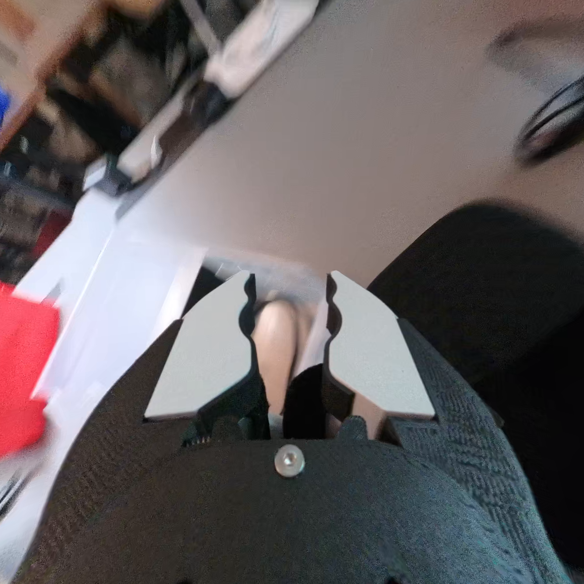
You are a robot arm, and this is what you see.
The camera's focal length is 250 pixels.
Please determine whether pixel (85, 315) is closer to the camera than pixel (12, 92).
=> yes
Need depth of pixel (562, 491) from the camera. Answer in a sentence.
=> The depth of pixel (562, 491) is 162 mm.
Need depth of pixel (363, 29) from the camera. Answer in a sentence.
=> The estimated depth of pixel (363, 29) from the camera is 385 mm.
